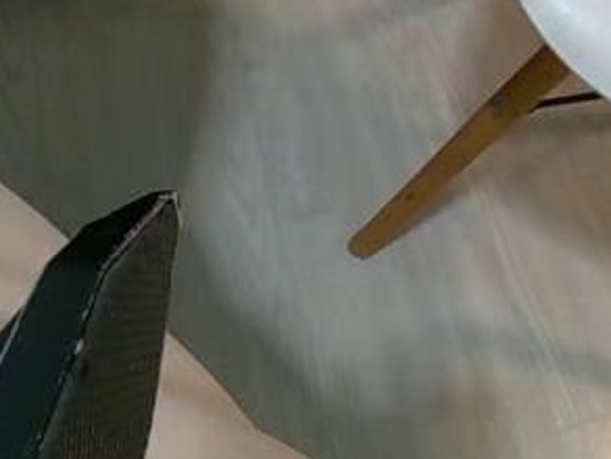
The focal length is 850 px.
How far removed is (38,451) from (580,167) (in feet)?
2.78

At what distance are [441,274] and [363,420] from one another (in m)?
0.15

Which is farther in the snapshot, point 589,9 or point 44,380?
point 589,9

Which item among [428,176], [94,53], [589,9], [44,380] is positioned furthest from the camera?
[94,53]

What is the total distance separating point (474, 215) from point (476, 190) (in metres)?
0.03

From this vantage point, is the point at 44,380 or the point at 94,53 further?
the point at 94,53

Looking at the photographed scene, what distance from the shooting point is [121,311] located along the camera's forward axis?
92 millimetres

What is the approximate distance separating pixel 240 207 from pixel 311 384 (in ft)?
0.57

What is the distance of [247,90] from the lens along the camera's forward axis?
0.84 meters

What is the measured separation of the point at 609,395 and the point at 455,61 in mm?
372

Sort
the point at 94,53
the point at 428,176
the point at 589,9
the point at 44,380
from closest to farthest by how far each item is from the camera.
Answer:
the point at 44,380 < the point at 589,9 < the point at 428,176 < the point at 94,53

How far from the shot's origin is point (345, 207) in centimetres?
78.9

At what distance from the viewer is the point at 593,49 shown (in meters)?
0.34

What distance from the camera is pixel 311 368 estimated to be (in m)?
0.71

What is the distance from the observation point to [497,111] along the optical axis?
0.54 m

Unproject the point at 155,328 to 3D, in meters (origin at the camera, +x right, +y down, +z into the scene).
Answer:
(-0.018, 0.012, 0.105)

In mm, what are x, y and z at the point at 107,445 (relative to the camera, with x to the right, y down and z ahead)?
(-19, 21, 87)

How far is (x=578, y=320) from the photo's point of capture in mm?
771

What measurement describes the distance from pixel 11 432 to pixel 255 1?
0.85 meters

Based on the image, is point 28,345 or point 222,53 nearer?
point 28,345

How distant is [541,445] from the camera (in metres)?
0.70

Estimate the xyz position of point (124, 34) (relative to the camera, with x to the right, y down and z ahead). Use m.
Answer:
(-0.183, -0.198, 0.850)

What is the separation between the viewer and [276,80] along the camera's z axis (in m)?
0.85
